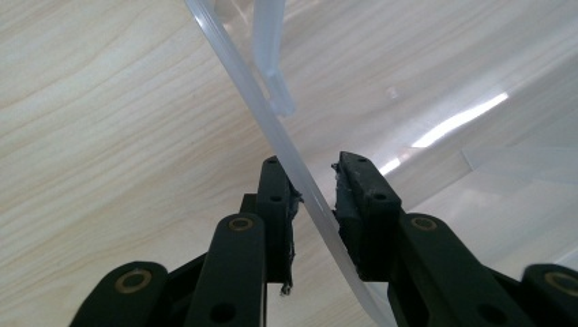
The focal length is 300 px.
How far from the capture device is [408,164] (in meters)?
0.18

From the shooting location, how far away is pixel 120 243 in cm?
17.8

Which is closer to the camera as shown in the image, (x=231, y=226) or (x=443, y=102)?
(x=231, y=226)

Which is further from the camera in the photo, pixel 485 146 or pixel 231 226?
pixel 485 146

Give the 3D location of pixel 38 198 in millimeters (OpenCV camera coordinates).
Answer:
(-149, 20, 174)

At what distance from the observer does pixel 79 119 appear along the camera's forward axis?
0.17 meters

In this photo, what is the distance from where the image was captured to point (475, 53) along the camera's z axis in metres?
0.18

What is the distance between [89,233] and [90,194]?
2.4 centimetres

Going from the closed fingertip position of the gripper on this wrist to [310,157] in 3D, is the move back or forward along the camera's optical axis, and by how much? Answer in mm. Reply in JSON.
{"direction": "forward", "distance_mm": 68}

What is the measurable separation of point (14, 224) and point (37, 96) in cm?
7.7

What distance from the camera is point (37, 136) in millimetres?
172

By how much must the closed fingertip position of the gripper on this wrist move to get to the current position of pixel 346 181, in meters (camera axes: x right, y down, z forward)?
(0.009, -0.001, -0.016)

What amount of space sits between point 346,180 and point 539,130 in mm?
168

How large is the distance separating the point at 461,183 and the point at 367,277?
0.450ft

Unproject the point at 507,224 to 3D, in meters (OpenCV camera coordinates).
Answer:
(0.141, 0.039, 0.189)

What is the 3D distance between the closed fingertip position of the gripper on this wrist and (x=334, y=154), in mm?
72

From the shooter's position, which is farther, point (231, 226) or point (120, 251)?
point (120, 251)

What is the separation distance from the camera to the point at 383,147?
0.600 ft

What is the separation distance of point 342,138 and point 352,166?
88 mm

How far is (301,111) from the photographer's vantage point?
179 mm

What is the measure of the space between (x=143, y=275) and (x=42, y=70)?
17.6 centimetres

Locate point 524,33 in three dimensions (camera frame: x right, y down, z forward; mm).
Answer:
(146, -81, 183)

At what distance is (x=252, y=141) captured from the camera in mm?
179

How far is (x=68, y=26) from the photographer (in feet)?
0.56

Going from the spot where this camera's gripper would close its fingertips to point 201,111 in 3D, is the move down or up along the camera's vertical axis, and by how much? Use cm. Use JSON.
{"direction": "up", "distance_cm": 3.9}
